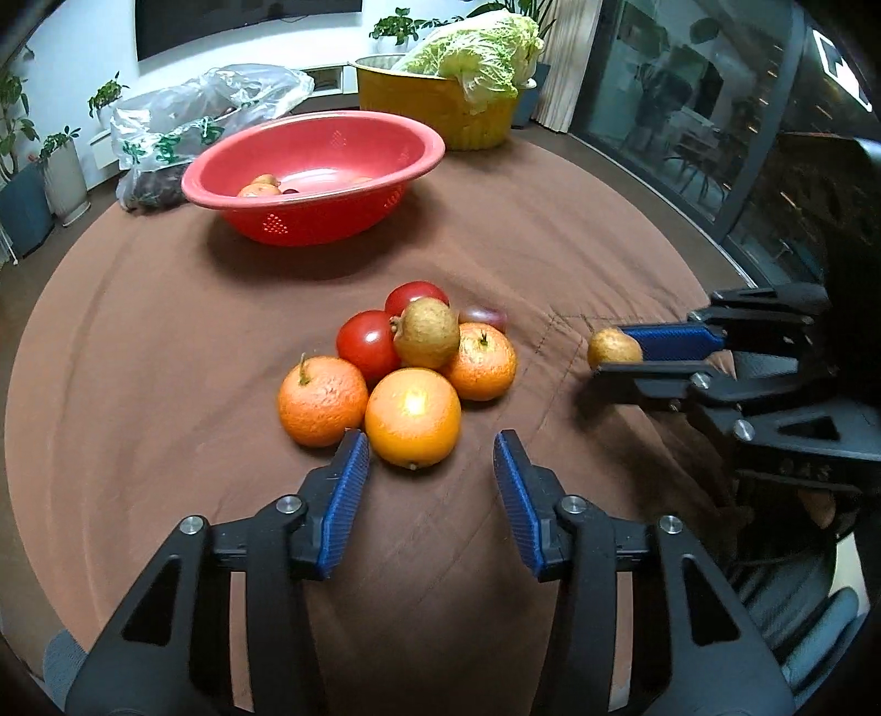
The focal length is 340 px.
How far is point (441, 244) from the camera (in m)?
0.229
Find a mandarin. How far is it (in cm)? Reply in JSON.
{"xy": [482, 371], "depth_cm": 14.3}
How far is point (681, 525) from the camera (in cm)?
5.9
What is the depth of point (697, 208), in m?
1.610
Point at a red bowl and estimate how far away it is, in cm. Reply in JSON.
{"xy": [350, 162], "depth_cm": 28.0}
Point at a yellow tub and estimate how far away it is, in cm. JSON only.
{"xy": [433, 100], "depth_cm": 29.3}
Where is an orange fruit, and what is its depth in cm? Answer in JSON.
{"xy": [414, 411], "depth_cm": 11.9}
